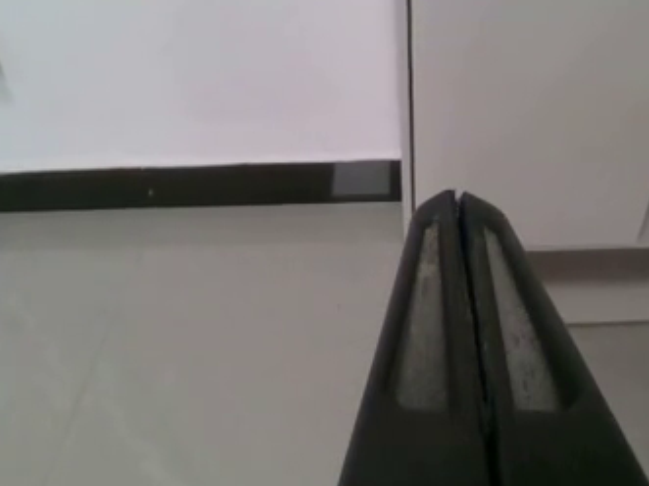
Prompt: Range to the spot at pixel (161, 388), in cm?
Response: 83.1 cm

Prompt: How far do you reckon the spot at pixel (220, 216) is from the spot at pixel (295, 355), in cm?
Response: 29.9 cm

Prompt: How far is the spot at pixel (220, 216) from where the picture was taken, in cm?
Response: 104.2 cm

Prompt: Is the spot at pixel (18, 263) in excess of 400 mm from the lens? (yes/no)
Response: yes

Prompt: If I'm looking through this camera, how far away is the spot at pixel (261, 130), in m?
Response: 0.983 m

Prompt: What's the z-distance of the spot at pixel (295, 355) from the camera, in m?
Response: 0.846 m

